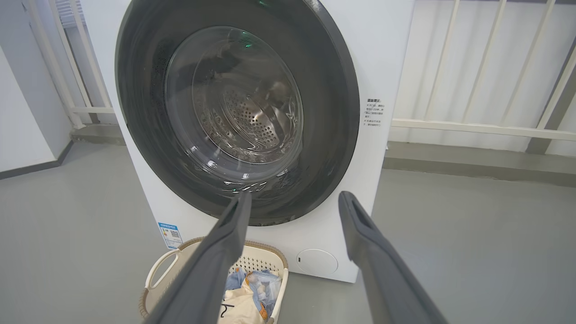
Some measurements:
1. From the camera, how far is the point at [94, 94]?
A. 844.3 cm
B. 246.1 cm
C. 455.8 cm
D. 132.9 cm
D. 132.9 cm
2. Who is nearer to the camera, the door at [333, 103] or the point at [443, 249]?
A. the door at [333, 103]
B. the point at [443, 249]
A. the door at [333, 103]
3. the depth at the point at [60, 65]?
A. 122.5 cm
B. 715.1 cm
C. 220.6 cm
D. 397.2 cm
A. 122.5 cm
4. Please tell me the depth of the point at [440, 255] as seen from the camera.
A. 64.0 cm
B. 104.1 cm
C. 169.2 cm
A. 64.0 cm
